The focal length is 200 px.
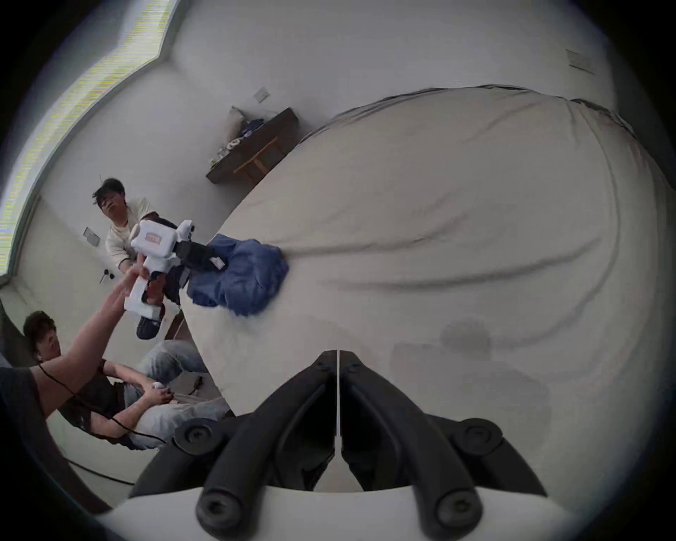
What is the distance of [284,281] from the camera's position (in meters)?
0.372

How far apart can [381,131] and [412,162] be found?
32.8 cm

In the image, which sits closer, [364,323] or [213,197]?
[364,323]

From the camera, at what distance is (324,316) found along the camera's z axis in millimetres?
284

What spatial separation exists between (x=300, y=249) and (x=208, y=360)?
325mm

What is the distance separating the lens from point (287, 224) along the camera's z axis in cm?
49.4

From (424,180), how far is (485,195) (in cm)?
12.6

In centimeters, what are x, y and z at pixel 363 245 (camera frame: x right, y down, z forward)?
(4.1, -4.1, 32.3)

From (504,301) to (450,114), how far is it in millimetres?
666

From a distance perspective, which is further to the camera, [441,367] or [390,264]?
[390,264]

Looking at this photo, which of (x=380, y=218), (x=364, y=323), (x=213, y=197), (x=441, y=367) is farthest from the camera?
(x=213, y=197)

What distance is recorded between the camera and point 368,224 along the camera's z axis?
348 millimetres

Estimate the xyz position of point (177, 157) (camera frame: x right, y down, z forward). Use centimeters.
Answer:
(-159.5, -112.4, 135.9)

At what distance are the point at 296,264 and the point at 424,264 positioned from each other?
0.235 meters

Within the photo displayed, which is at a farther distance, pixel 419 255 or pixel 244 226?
pixel 244 226

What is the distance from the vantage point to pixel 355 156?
21.90 inches

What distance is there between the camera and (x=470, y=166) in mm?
304

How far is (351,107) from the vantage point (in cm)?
107.7

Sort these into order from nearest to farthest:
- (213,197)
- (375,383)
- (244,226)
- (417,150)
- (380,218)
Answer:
1. (375,383)
2. (380,218)
3. (417,150)
4. (244,226)
5. (213,197)

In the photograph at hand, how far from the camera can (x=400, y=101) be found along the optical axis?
0.768 metres

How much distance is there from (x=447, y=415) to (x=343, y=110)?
160.0 centimetres

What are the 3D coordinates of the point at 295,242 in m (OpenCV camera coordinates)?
(-0.093, -0.063, 0.429)

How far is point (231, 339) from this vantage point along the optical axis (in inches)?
14.08
